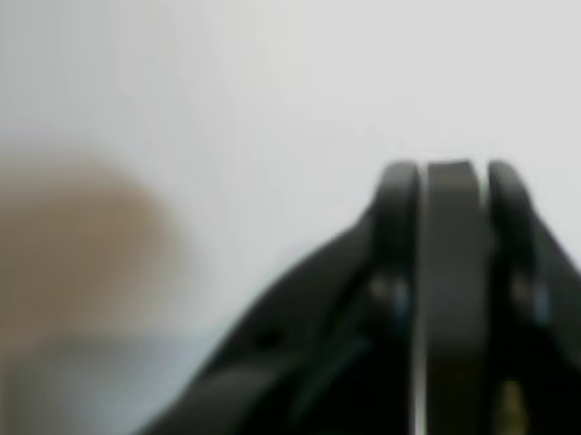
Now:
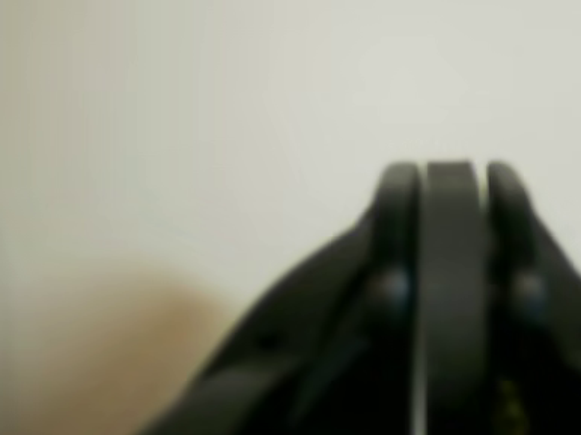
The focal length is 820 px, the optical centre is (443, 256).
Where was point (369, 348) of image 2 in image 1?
on the gripper
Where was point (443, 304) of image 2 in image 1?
moved
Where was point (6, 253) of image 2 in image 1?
out of view
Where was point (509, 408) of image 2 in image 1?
on the gripper
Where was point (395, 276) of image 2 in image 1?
on the gripper
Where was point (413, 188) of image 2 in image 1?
on the gripper
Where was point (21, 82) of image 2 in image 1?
out of view
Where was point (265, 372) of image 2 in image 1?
on the gripper
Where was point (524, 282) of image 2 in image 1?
on the gripper
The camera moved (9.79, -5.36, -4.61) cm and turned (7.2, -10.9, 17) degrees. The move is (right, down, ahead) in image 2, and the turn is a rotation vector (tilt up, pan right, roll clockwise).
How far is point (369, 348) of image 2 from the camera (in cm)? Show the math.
Match in image 1: it moves with the camera, so can't triangulate
Depth by eye ≈ 9.2 cm
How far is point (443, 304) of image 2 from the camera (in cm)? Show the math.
Match in image 1: it moved, so can't triangulate
Depth by eye ≈ 9.7 cm
